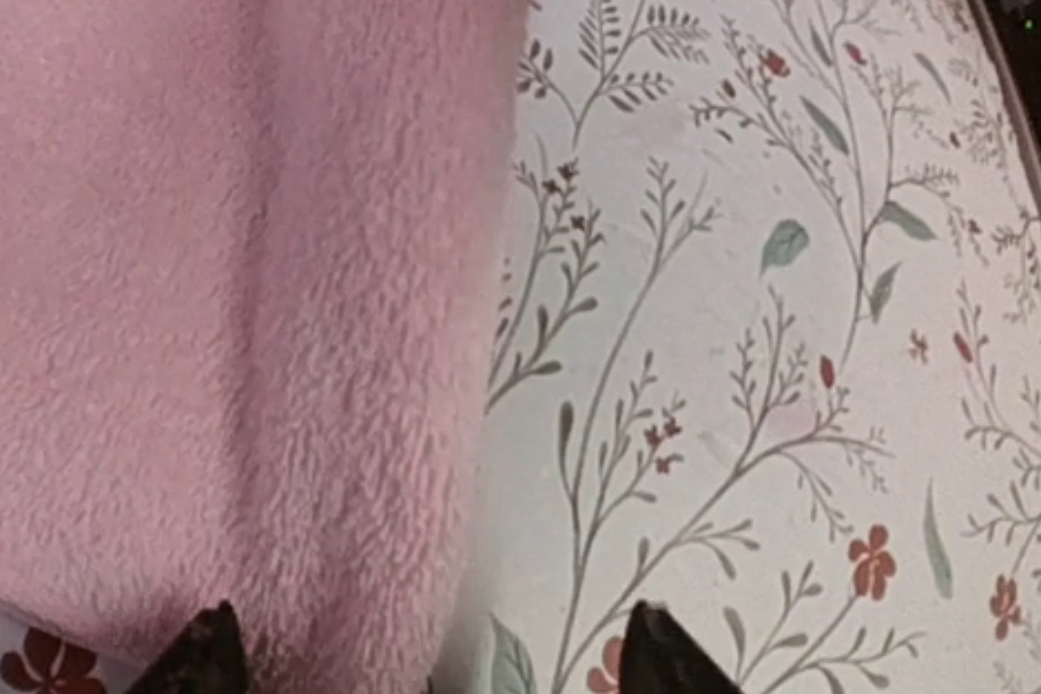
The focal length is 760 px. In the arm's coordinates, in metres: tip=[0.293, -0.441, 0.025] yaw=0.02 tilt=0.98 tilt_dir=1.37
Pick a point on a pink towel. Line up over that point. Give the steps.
Pink towel: pixel (118, 123)
Where the gripper would land: (432, 645)
Gap right in the image ≈ -0.056 m
Gap up in the image ≈ 0.082 m
Image right, in the arm's axes = (cos(yaw), sin(yaw)) = (cos(0.02), sin(0.02)) = (1.000, 0.020)
Image up, in the arm's axes = (-sin(yaw), cos(yaw)) = (-0.020, 1.000)
Move = gap right × image right + gap up × image up = -0.056 × (1.000, 0.020) + 0.082 × (-0.020, 1.000) = (-0.058, 0.081) m
Target = tip + move = (0.293, -0.441) + (-0.058, 0.081) = (0.235, -0.360) m
Length of the move = √((-0.058)² + 0.081²) = 0.100 m
Already lined up (within 0.02 m)? 0.100 ≥ 0.02, so no
